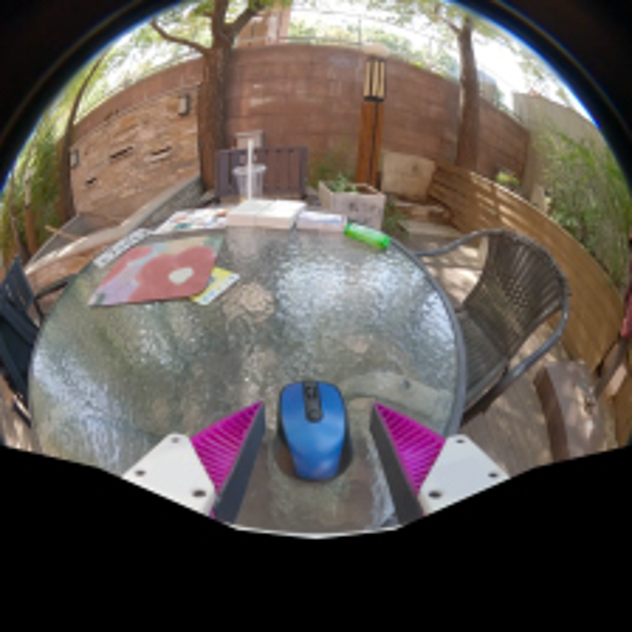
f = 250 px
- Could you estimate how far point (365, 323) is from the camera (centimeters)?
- 30.3 cm or so.
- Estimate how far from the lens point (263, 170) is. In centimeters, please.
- Roughly 54.7 cm from the viewpoint.
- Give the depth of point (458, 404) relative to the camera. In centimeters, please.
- Somewhere near 22.2 cm.
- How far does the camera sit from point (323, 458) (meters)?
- Depth: 0.153 m.
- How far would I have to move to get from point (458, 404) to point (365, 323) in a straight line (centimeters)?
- About 15.1 cm apart.
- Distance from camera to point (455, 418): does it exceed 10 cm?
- yes
